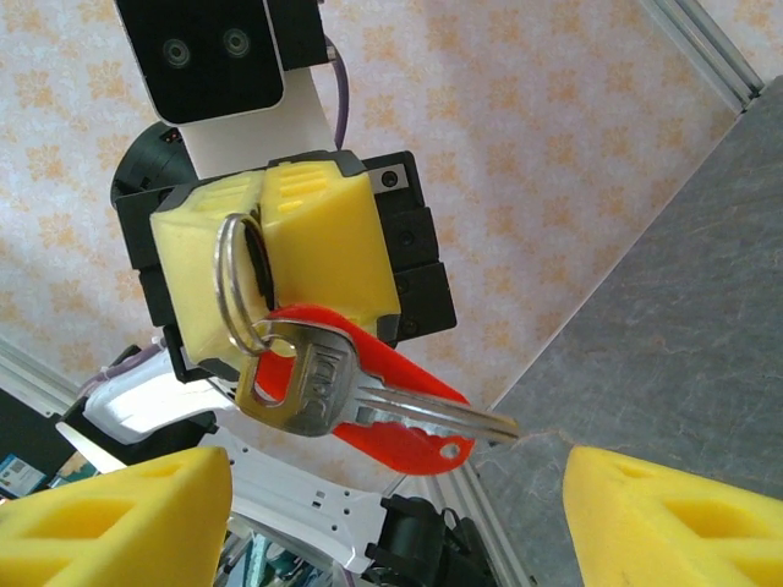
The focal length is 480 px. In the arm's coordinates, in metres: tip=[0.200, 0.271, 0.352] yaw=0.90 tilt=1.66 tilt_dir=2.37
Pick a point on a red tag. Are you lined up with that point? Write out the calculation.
Red tag: at (409, 451)
Where the gripper would land if it went straight down: (398, 469)
Gap right in the image ≈ 0.001 m
Gap up in the image ≈ 0.006 m
Image right, in the arm's axes = (cos(yaw), sin(yaw)) = (cos(0.90), sin(0.90)) = (0.622, 0.783)
Image up, in the arm's axes = (-sin(yaw), cos(yaw)) = (-0.783, 0.622)
Move = gap right × image right + gap up × image up = 0.001 × (0.622, 0.783) + 0.006 × (-0.783, 0.622) = (-0.004, 0.005) m
New position = tip + move = (0.200, 0.271) + (-0.004, 0.005) = (0.196, 0.276) m
Distance to move = √((-0.004)² + 0.005²) = 0.006 m
Lined up (within 0.02 m)? 0.006 < 0.02, so yes
